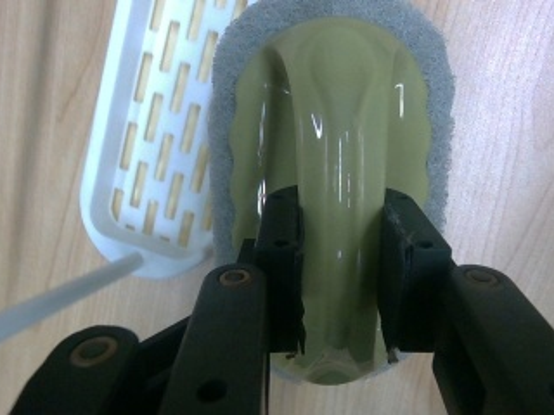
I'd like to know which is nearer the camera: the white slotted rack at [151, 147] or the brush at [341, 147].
The brush
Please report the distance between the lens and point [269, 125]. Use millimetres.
Approximately 112 mm
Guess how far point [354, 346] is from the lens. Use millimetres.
Approximately 95 mm
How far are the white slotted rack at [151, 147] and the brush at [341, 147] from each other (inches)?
Approximately 4.5 in
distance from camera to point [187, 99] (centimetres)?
Approximately 17.0 cm
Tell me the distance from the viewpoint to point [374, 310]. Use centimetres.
Approximately 9.5 cm
